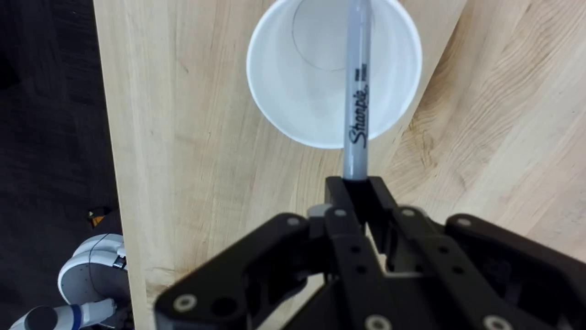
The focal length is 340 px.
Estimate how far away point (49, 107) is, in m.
1.443
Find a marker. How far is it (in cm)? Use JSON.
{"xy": [358, 101], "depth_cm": 15.7}
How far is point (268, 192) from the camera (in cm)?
36.7
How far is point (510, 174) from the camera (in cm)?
32.1
